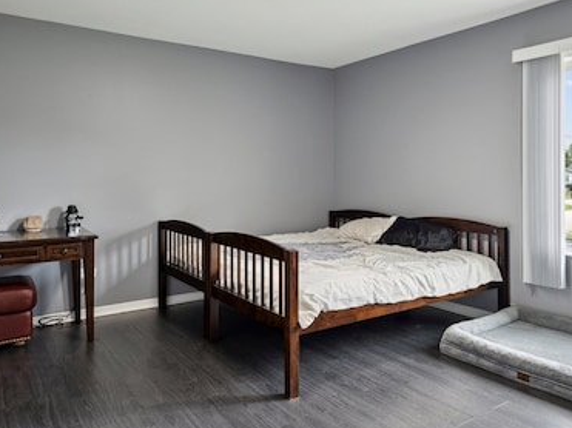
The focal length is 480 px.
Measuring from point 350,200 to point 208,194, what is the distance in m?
1.57

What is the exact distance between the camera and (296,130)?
16.8 feet

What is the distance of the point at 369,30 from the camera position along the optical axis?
392 cm

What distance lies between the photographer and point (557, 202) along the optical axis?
133 inches

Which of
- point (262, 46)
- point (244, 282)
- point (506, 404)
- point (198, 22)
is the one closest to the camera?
point (506, 404)

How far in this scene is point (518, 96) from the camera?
3583mm

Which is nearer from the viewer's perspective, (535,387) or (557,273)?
(535,387)

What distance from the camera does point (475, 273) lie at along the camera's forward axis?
3.57m

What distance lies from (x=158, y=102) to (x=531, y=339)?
3443mm

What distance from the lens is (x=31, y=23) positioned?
367 cm

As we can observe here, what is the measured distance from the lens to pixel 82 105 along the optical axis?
12.8 ft

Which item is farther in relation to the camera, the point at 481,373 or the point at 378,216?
the point at 378,216

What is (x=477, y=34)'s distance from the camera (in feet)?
12.6

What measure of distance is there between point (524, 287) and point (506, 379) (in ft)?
3.62

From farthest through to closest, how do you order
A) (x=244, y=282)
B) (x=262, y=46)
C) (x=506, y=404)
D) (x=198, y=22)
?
1. (x=262, y=46)
2. (x=198, y=22)
3. (x=244, y=282)
4. (x=506, y=404)

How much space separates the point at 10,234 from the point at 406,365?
2873 mm

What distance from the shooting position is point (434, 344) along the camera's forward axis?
3414 millimetres

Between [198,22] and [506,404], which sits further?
[198,22]

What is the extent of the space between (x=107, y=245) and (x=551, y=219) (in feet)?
11.3

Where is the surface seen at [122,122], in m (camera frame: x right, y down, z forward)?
(-1.39, -0.79, 4.08)

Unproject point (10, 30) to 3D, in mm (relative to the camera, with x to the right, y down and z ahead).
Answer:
(-2079, -1394, 3588)

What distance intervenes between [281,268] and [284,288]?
0.11 meters

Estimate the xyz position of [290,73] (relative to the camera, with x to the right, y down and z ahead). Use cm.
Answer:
(5, -150, 504)
